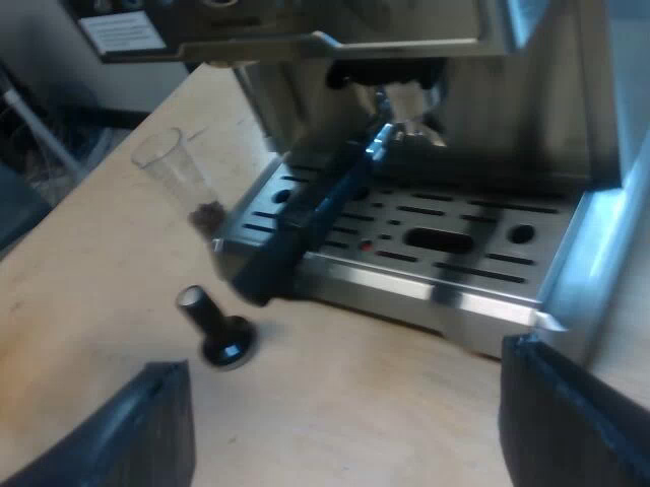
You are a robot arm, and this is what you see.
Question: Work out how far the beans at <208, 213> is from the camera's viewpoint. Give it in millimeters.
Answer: 617

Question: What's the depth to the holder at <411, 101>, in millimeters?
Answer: 382

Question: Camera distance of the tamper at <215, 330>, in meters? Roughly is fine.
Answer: 0.50

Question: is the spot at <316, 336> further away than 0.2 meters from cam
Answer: Yes

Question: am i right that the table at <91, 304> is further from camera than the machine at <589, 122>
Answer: Yes

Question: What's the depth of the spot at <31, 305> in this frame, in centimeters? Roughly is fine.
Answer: 68

